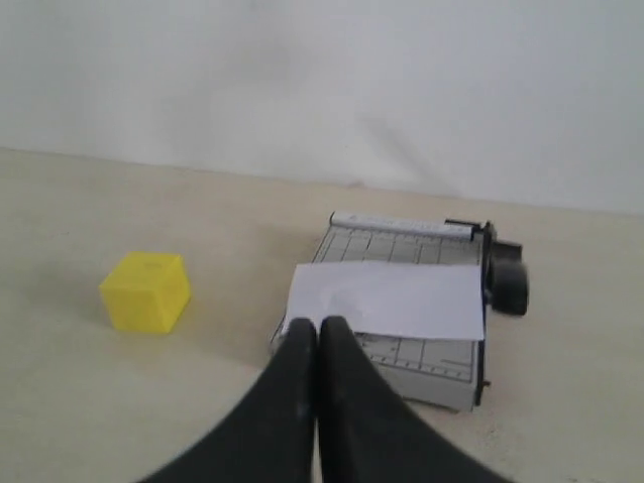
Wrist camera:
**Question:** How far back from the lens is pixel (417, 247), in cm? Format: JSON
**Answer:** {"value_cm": 55.6}

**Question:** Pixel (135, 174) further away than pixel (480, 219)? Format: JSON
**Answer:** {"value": true}

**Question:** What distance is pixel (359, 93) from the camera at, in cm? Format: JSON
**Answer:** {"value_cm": 66.3}

